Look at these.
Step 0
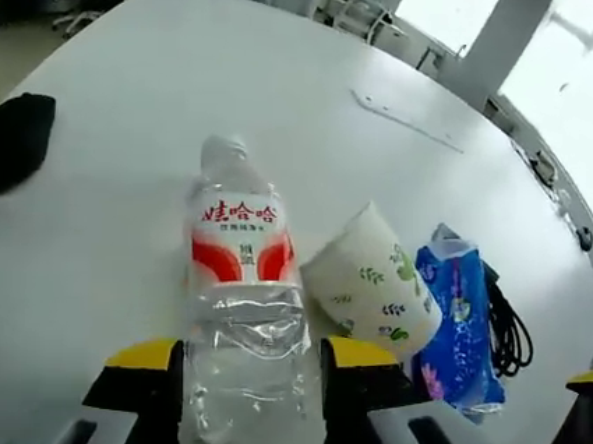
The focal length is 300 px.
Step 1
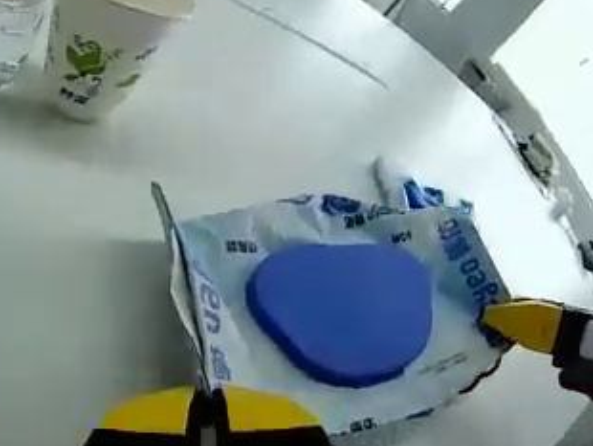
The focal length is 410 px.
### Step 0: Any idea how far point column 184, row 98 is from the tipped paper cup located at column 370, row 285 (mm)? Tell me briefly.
I'd say 243 millimeters.

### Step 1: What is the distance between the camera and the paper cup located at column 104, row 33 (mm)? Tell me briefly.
Estimated at 151 millimeters.

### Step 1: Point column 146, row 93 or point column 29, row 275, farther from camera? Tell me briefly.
That would be point column 146, row 93.

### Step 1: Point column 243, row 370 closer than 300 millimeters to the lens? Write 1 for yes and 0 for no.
1

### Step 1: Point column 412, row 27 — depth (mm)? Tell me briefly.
That's 1493 millimeters.

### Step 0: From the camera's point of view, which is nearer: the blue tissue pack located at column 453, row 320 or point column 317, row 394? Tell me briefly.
Point column 317, row 394 is nearer.

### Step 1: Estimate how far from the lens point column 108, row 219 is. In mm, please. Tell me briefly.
Roughly 175 millimeters from the viewpoint.

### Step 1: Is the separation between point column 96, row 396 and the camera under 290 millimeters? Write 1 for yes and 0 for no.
1

